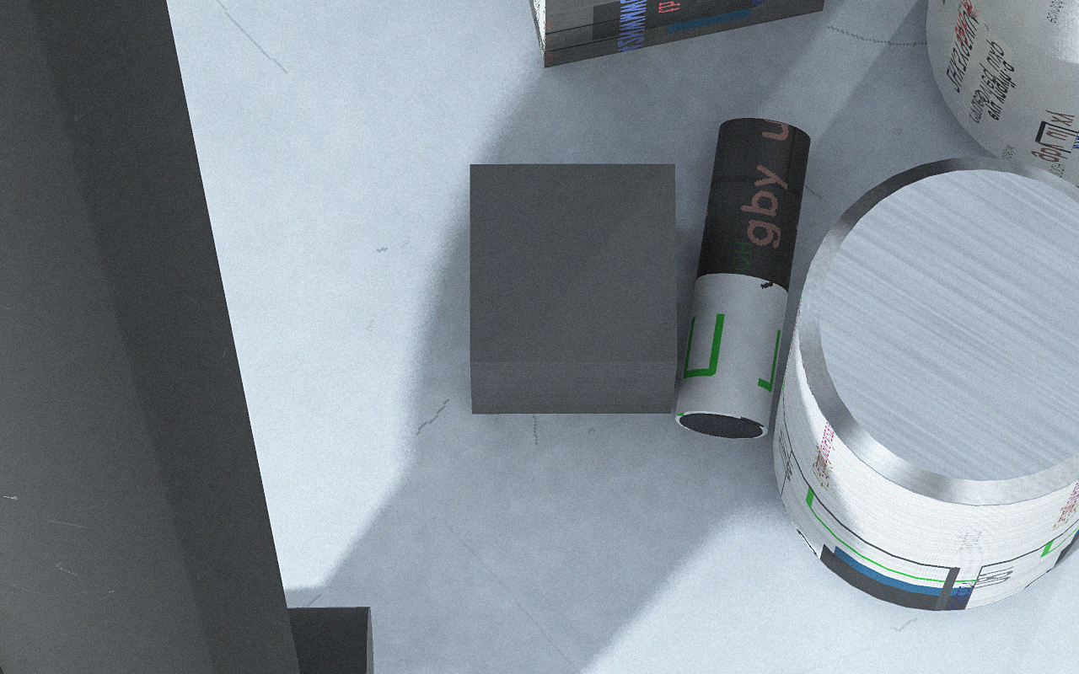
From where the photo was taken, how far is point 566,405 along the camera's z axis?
1070 millimetres

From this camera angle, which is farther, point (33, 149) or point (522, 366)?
point (522, 366)

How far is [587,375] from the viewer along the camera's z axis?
1.044 m

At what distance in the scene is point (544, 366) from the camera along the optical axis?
3.403 feet

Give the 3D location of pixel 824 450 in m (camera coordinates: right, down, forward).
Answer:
(0.059, 0.024, 0.987)

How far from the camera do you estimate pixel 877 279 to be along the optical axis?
0.971m

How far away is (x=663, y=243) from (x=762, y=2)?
0.076 m

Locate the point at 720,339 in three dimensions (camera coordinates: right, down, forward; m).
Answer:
(0.040, 0.000, 1.060)

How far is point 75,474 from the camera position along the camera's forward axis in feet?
2.019

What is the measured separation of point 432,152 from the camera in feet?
3.586

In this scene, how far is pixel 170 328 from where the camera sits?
58.8 centimetres

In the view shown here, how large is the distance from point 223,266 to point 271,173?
0.025m

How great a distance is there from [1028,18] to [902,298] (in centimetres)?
7.2

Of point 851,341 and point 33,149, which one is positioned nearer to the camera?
point 33,149

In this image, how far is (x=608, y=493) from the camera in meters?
1.072

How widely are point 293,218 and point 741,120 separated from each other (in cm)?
10.5

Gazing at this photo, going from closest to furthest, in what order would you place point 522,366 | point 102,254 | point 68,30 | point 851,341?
1. point 68,30
2. point 102,254
3. point 851,341
4. point 522,366
